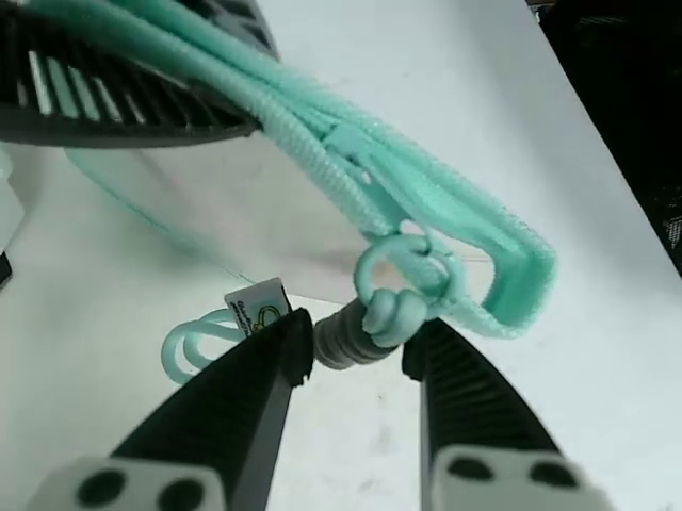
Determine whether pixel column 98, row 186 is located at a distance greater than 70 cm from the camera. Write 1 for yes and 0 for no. 0
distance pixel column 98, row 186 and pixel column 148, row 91 21.8 cm
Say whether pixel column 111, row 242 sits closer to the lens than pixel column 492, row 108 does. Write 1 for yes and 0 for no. 1
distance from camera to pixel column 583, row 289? 44.4 cm
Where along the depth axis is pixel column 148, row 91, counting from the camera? 10.2 cm
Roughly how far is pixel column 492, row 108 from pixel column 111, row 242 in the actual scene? 35.3 cm
